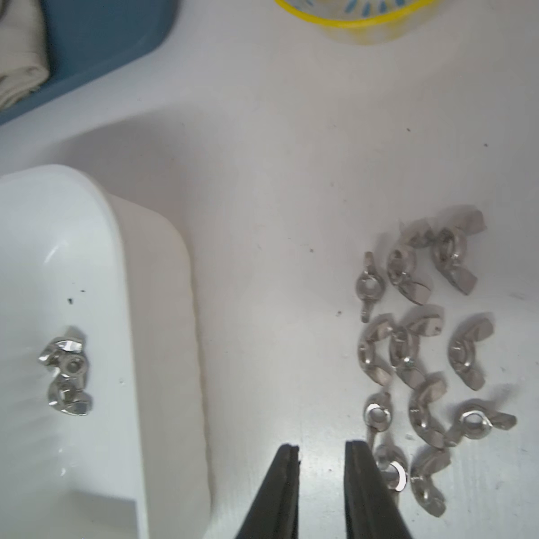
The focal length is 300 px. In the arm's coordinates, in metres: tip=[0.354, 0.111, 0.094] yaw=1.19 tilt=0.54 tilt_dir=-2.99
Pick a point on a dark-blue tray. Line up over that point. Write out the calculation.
Dark-blue tray: at (102, 34)
Where the gripper would land: (339, 371)
Offset right in the image ≈ -0.170 m
Offset up in the image ≈ 0.210 m
Image right, in the arm's axes = (cos(yaw), sin(yaw)) = (cos(1.19), sin(1.19)) = (0.372, 0.928)
Image up, in the arm's axes = (-sin(yaw), cos(yaw)) = (-0.928, 0.372)
Move = offset right × image right + offset up × image up = -0.170 × (0.372, 0.928) + 0.210 × (-0.928, 0.372) = (-0.258, -0.080) m
Goal = tip + move = (0.354, 0.111) + (-0.258, -0.080) = (0.096, 0.031) m
Distance to move = √((-0.258)² + (-0.080)²) = 0.270 m
Lined up to begin with (within 0.02 m)? 0.270 ≥ 0.02, so no
